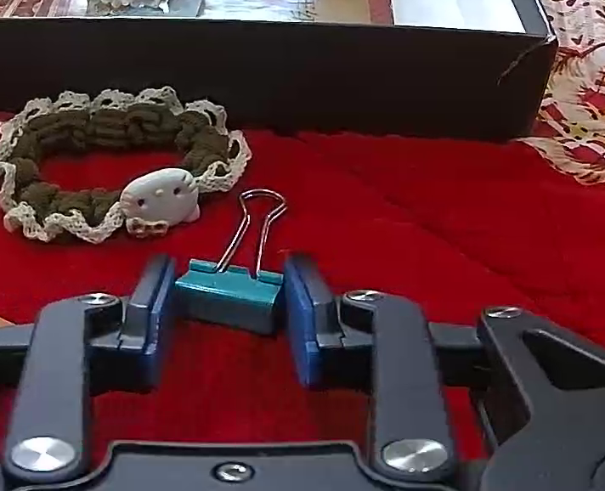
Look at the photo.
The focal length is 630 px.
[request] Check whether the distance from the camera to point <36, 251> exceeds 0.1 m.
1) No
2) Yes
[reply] 2
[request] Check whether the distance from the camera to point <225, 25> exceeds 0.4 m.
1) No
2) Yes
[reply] 1
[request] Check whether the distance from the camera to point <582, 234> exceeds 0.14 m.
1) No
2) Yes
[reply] 2
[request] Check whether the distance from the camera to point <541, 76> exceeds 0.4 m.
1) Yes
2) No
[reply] 2
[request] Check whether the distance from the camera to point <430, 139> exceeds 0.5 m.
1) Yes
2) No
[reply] 2
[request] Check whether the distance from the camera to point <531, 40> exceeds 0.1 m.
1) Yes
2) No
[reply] 1
